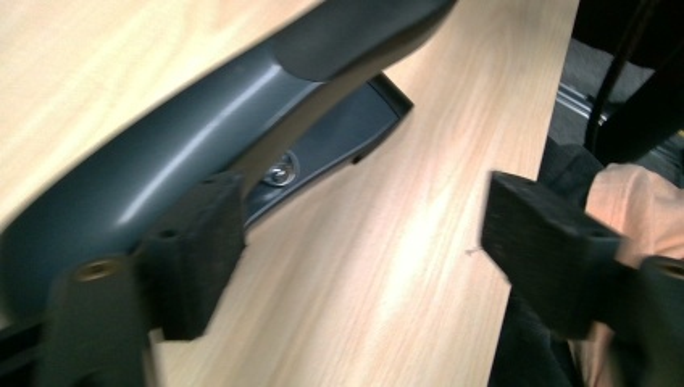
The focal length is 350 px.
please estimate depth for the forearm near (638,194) Looks like 0.254 metres.
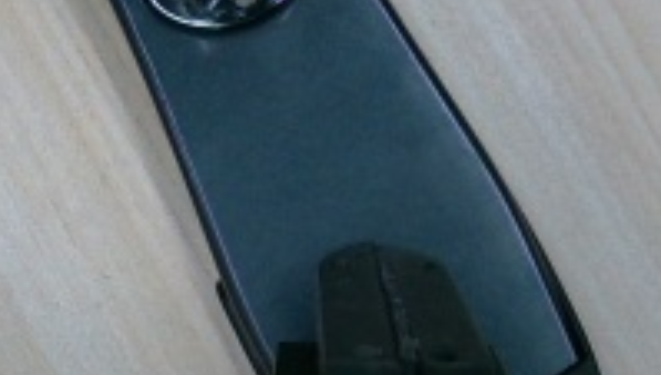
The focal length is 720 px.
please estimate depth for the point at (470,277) Looks like 0.112 metres.
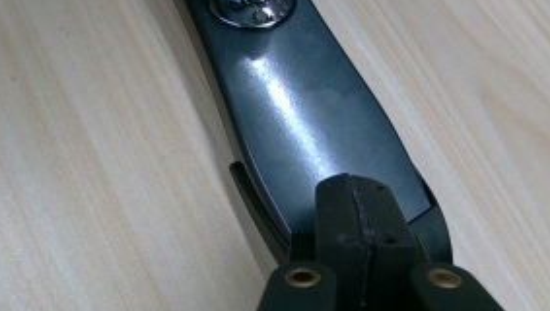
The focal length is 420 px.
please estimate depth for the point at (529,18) Looks like 0.180 metres.
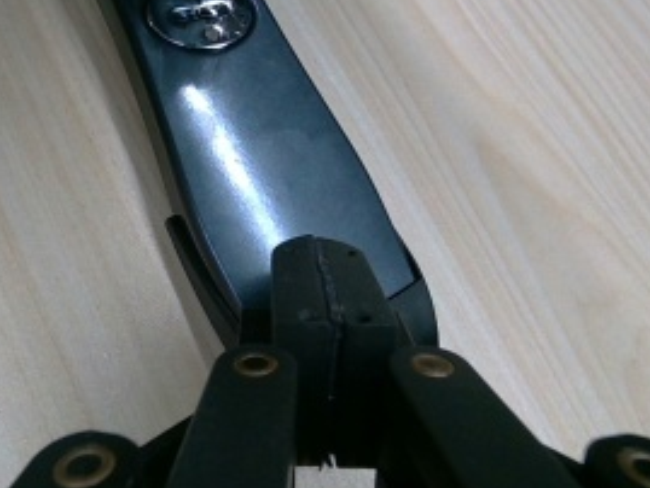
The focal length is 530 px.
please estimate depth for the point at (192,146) Looks like 0.117 metres.
